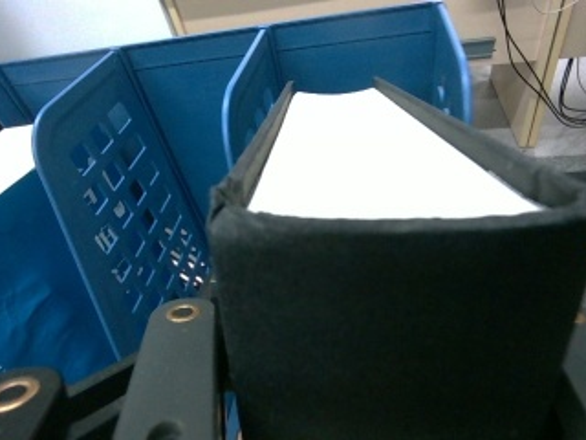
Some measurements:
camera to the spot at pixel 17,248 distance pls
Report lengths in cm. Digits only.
19.5
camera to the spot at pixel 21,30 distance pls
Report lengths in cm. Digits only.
137.5
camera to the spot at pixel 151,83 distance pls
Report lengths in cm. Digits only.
22.4
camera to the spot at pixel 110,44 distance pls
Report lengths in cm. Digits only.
137.4
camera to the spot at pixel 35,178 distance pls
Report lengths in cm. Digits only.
20.0
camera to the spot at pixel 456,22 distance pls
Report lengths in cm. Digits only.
114.8
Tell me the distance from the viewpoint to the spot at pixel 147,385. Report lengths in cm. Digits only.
6.2
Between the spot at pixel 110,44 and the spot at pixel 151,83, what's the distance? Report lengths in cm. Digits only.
137.0
